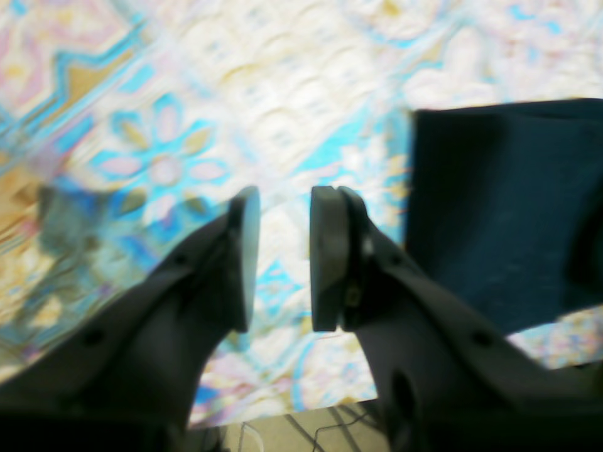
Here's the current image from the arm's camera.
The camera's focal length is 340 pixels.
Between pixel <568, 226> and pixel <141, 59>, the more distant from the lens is pixel <568, 226>.
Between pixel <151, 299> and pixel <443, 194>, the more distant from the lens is pixel <443, 194>.
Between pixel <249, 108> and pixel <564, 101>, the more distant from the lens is pixel <564, 101>.
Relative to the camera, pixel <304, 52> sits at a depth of 7.6 inches.
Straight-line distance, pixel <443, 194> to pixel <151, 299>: 8.4 inches.
